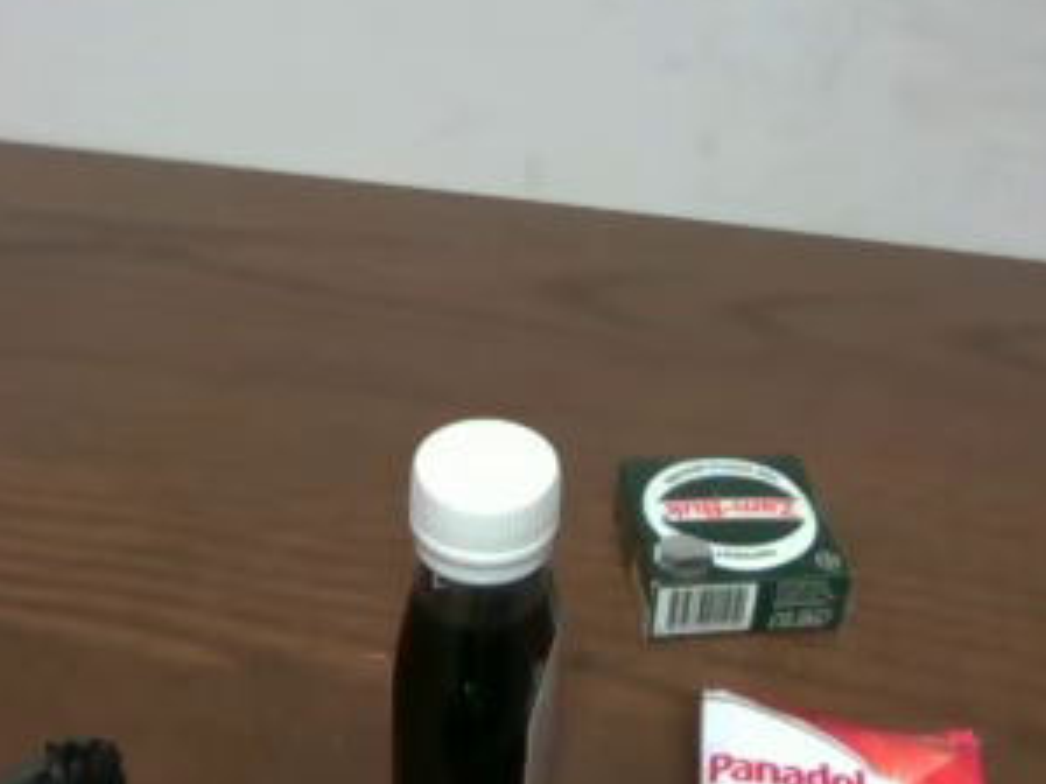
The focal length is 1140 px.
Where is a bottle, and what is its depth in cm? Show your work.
Position in the image: (477, 645)
Edges: (395, 652), (555, 663)
Apparent size = √((555 − 395)² + (663 − 652)²) = 160 px
Physical size ≈ 3.4 cm
Depth = focal length × physical size ÷ apparent size = 1140 × 3.4 ÷ 160 = 24.2 cm
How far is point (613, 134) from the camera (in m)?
0.590
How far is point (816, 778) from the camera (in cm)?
26.5
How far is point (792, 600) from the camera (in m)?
0.348
